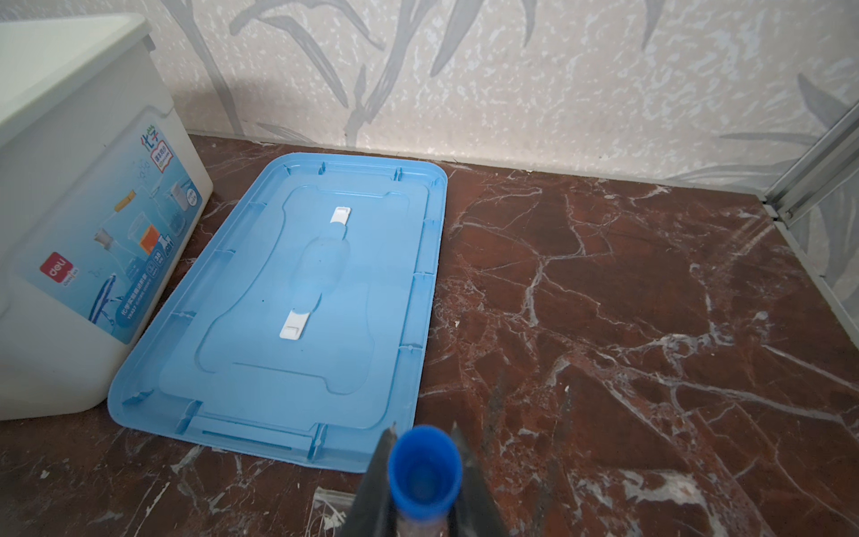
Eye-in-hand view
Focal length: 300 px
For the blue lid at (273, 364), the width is 25 centimeters.
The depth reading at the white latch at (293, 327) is 28 centimeters.
